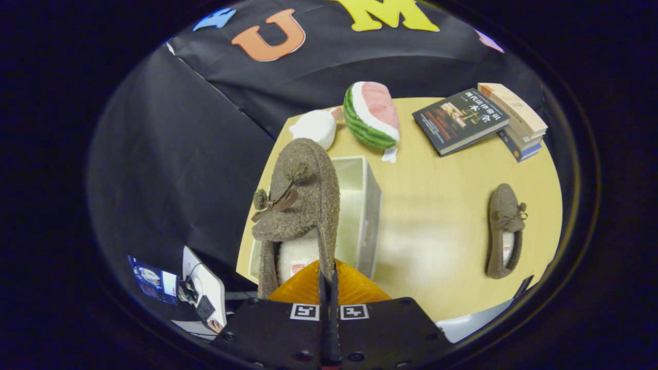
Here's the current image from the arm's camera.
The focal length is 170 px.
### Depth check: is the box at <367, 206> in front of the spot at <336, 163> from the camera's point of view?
Yes.

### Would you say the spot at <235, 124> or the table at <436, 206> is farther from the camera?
The spot at <235, 124>, I'd say.

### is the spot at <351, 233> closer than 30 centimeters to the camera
No.

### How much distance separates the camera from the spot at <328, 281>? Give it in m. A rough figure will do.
It's roughly 0.10 meters from the lens.

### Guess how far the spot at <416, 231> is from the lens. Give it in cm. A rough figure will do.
32 centimeters or so.

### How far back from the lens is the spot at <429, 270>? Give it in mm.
259 millimeters from the camera.

